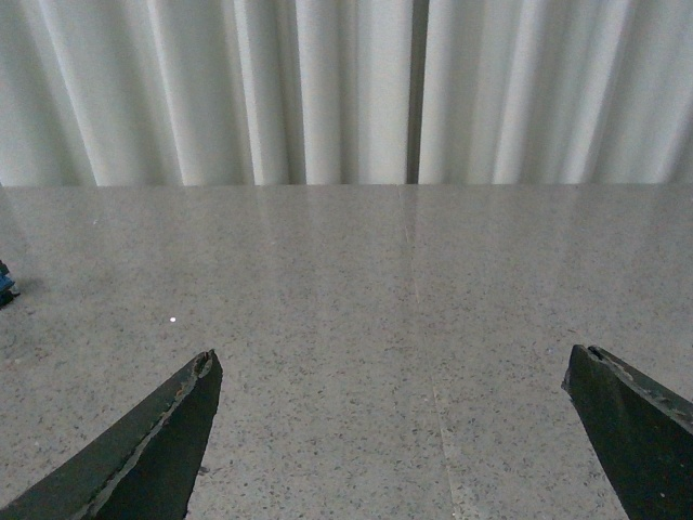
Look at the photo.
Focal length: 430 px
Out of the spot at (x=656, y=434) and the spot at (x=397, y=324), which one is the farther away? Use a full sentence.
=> Comparing the spot at (x=397, y=324) and the spot at (x=656, y=434), the more distant object is the spot at (x=397, y=324).
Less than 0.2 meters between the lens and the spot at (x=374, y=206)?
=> Nope
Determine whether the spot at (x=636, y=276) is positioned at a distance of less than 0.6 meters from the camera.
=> Yep
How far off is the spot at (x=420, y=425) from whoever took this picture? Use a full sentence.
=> The estimated depth of the spot at (x=420, y=425) from the camera is 0.28 meters.
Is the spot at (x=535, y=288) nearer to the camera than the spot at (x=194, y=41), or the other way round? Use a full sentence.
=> In the depth comparison of the spot at (x=194, y=41) and the spot at (x=535, y=288), the closer one is the spot at (x=535, y=288).
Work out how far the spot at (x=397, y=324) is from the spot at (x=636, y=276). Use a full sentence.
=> In the real scene, the spot at (x=397, y=324) and the spot at (x=636, y=276) are separated by 0.26 meters, point to point.
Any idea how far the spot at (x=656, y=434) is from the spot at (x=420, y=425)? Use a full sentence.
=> The distance separating the spot at (x=656, y=434) and the spot at (x=420, y=425) is roughly 0.22 meters.
